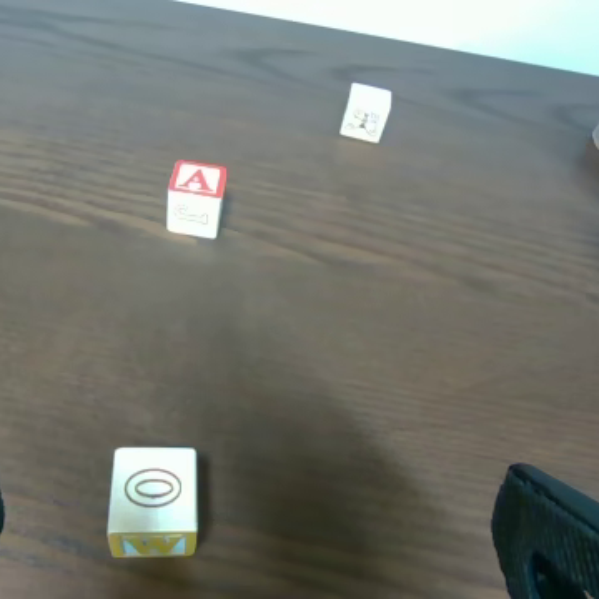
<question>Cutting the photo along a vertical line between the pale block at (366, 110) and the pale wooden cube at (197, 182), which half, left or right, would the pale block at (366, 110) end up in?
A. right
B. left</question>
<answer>A</answer>
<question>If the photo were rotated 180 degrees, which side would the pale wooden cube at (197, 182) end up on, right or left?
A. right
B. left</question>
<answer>A</answer>
